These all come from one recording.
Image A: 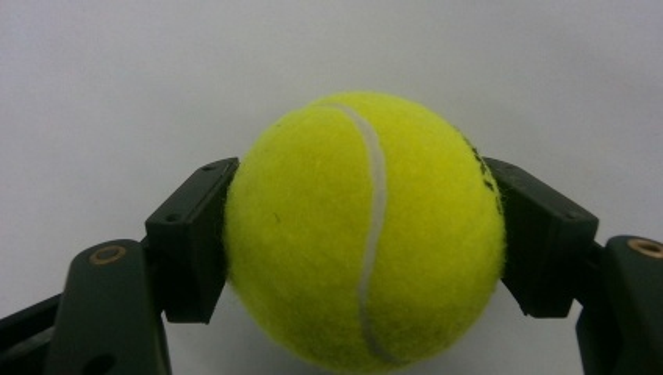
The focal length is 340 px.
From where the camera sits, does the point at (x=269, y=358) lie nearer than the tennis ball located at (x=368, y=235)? nope
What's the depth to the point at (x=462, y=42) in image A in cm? 11.7
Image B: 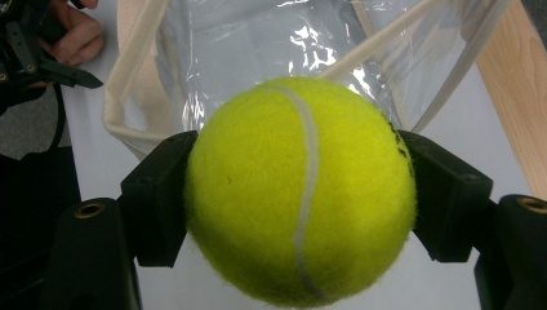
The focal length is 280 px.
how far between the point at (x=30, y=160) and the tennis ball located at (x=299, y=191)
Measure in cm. 58.3
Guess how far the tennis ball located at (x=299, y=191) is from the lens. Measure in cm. 6.6
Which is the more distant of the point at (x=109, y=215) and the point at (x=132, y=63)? point at (x=132, y=63)
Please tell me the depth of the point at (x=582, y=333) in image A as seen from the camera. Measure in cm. 7.0
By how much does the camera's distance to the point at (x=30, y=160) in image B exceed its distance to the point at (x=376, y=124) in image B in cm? 39.2
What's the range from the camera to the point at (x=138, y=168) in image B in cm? 7.8
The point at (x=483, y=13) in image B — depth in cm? 16.8
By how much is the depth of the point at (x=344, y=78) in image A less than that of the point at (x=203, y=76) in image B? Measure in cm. 23.1
